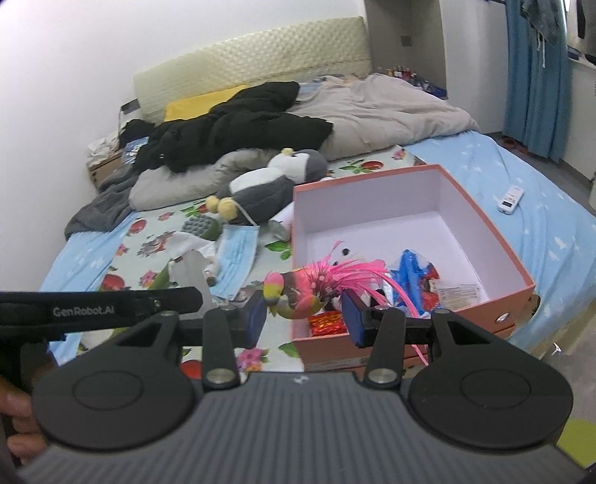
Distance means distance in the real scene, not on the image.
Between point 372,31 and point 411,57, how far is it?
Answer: Approx. 0.42 meters
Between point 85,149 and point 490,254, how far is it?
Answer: Approx. 2.36 meters
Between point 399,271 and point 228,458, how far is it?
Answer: Approx. 0.43 meters
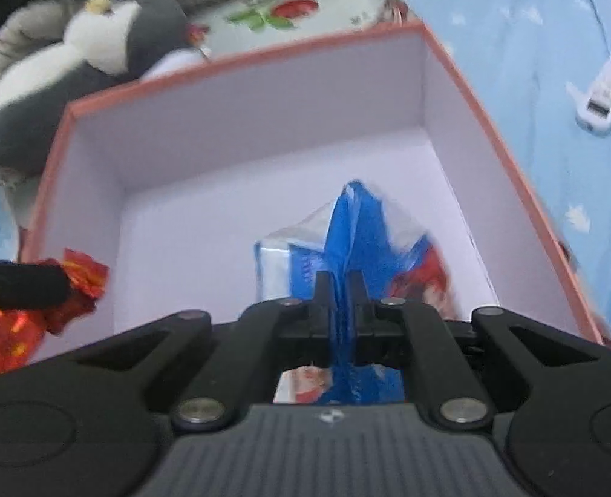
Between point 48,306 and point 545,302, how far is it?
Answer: Approx. 0.24 meters
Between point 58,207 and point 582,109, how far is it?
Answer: Approx. 0.48 meters
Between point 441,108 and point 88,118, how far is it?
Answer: Approx. 0.29 meters
